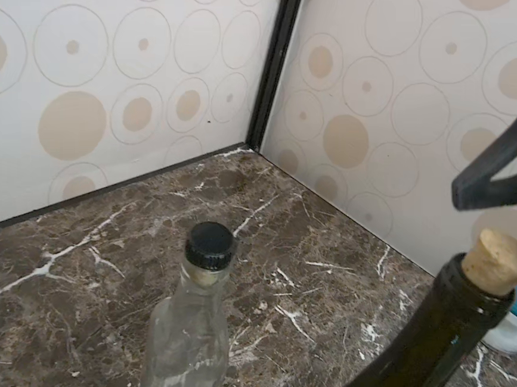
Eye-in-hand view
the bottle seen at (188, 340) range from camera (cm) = 25.4
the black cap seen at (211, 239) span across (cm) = 2.7
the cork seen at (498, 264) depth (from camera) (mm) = 148
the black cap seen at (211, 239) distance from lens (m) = 0.230
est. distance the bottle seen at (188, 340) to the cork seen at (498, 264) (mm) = 182
